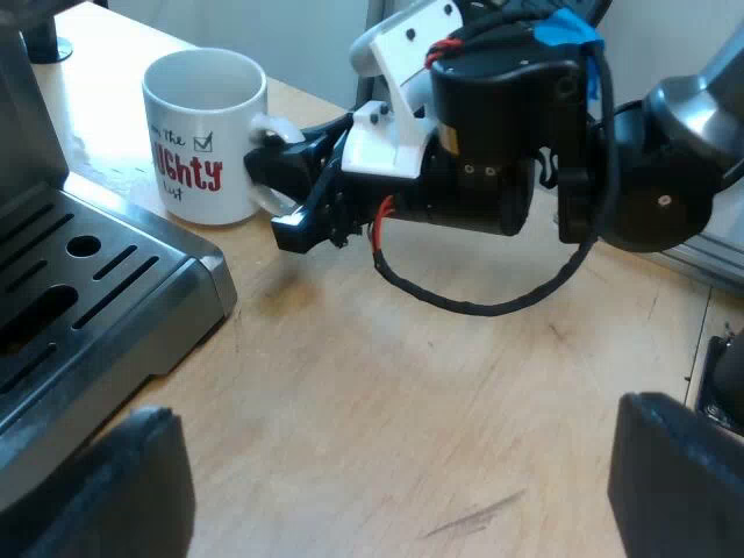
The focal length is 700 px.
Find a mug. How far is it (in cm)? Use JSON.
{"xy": [205, 93], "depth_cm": 50.6}
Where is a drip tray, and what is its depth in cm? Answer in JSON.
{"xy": [112, 291], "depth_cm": 39.1}
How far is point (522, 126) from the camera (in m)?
0.332
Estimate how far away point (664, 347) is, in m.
0.510
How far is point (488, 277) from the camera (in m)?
0.531
